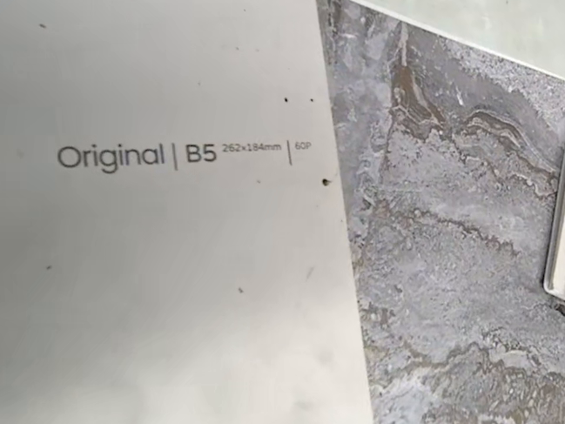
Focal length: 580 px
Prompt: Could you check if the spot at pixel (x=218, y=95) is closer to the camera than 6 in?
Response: Nope.

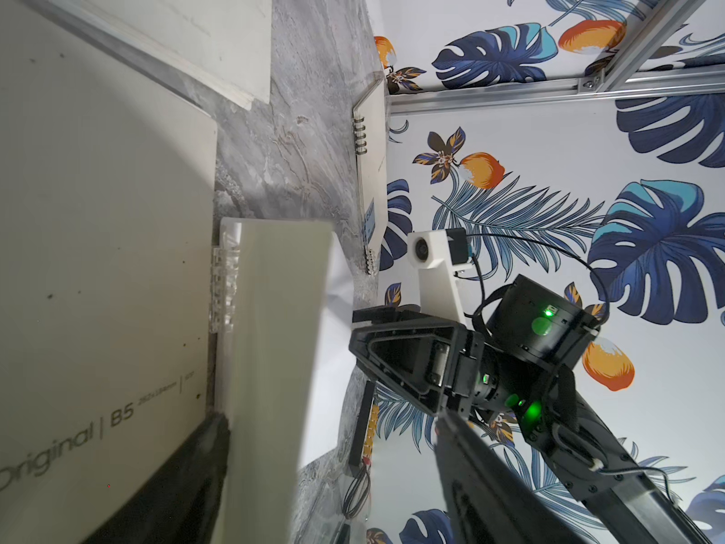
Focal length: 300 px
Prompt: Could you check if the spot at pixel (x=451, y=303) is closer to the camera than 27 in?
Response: Yep.

